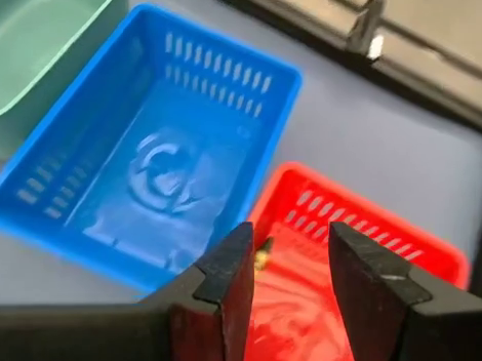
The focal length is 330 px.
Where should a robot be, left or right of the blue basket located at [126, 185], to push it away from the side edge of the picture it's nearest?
Left.
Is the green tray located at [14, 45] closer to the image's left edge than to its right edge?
Yes.
